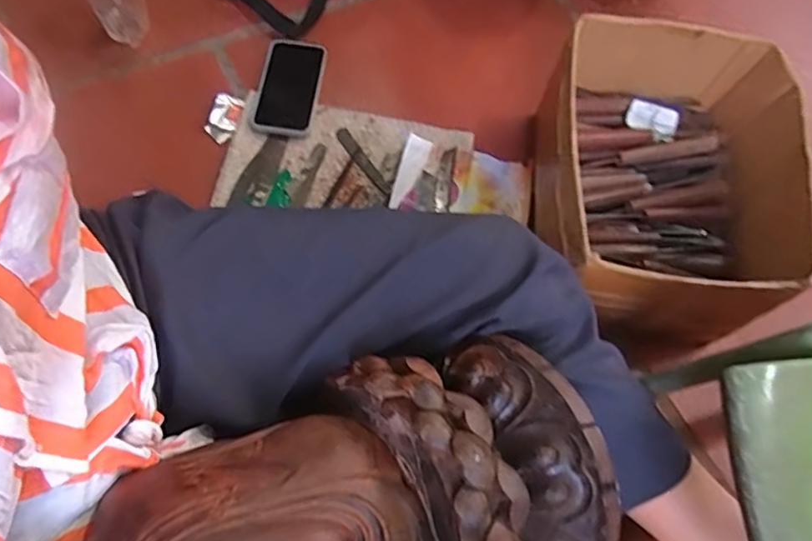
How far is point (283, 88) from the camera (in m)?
0.764
